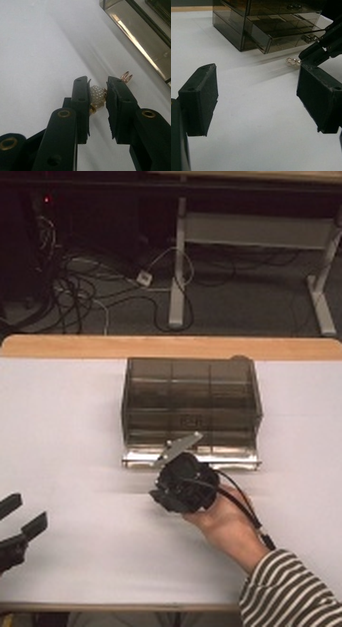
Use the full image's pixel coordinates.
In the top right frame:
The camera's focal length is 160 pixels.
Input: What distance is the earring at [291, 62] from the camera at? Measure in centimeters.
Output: About 30.7 cm.
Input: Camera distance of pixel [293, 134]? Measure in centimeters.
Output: About 19.7 cm.
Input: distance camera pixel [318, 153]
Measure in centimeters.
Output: About 18.4 cm.
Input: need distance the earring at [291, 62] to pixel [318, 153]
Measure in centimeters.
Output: About 17.6 cm.
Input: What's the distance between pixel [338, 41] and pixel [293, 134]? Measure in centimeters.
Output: About 15.2 cm.
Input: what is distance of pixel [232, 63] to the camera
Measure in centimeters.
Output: About 28.1 cm.
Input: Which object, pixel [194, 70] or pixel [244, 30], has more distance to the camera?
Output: Pixel [244, 30].
